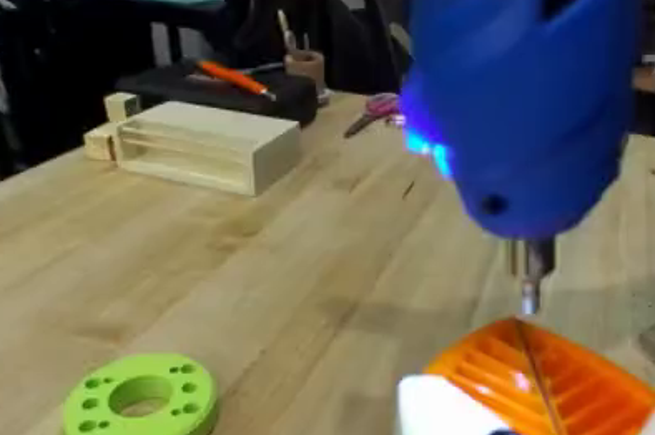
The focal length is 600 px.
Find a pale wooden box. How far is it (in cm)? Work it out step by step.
Location: (218, 148)
Edge pixels: (116, 131), (296, 162)
Apparent size = √((296 − 116)² + (162 − 131)²) = 183 px
Physical size ≈ 21.0 cm
Depth = focal length × physical size / apparent size = 600 × 21.0 / 183 = 68.9 cm
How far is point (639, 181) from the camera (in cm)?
73.8
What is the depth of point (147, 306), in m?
0.48
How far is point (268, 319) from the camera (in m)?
0.47
